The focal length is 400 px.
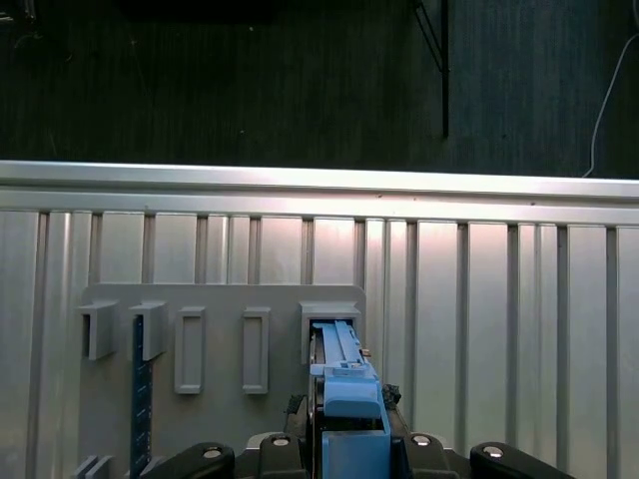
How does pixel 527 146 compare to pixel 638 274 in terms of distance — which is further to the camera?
pixel 527 146

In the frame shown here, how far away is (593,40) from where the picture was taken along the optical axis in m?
1.186

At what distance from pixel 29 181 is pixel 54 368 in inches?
5.54

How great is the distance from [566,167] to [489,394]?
1.098 meters

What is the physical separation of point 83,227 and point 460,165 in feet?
3.439

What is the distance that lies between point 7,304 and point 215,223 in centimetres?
16.3

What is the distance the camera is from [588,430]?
0.983 feet

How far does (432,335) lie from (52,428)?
289mm

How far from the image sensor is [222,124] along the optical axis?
1.110m

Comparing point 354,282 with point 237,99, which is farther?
point 237,99

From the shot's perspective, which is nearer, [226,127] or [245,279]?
[245,279]

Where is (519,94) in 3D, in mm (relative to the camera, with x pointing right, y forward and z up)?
(594, 1163, 445)

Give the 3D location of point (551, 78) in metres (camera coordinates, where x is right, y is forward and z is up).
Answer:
(0.696, 1.171, 0.498)

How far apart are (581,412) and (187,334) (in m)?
0.303

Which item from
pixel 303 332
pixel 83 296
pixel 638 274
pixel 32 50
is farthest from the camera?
pixel 32 50

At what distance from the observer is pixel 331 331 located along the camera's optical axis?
9.09 inches

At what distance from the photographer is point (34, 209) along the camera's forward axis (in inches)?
11.50

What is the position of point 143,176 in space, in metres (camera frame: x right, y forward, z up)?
(-0.133, 0.295, 0.051)

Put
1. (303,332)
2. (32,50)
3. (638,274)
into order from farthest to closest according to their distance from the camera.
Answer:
(32,50) > (638,274) > (303,332)

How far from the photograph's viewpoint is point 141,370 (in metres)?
0.266

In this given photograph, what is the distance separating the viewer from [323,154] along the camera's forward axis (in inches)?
43.94

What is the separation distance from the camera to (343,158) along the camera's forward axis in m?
1.118

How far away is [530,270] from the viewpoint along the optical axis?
30.5 cm
